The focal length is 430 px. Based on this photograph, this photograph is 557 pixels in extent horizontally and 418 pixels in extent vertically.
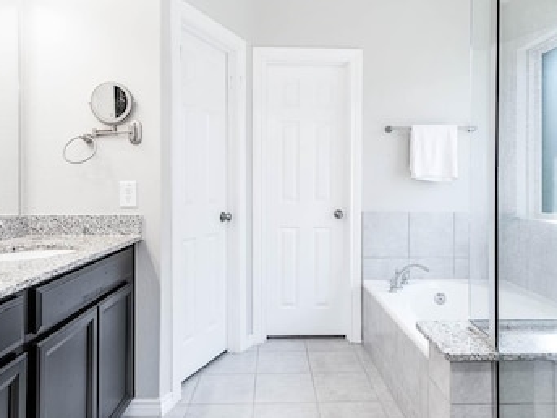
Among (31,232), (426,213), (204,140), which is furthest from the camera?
(426,213)

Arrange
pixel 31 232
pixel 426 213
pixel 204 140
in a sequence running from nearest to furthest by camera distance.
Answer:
pixel 31 232 → pixel 204 140 → pixel 426 213

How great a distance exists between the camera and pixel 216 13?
2.49m

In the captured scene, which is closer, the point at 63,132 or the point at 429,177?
the point at 63,132

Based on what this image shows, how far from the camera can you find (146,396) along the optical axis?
209cm

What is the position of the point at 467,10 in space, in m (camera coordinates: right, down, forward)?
(1.34, -1.42, 2.95)

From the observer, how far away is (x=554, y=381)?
42.8 inches

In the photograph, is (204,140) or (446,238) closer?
(204,140)

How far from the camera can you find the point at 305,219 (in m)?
3.02

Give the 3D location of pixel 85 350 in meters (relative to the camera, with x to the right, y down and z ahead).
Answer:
(-0.68, 0.50, 1.56)

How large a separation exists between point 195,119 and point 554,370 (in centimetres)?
201

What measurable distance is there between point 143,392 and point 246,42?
7.05 ft

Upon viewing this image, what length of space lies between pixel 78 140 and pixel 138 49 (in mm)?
519

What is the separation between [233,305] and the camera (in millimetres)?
2811

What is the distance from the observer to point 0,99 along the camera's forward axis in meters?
1.91

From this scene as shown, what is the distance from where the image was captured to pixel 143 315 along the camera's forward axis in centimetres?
208

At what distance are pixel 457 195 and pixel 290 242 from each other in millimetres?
1229

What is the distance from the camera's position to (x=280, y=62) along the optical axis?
9.60 feet

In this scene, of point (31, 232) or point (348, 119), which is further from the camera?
point (348, 119)

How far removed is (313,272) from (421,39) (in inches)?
71.5

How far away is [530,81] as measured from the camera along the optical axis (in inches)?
45.9

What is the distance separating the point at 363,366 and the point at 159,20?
87.2 inches

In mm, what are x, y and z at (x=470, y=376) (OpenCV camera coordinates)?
(557, 481, 1256)
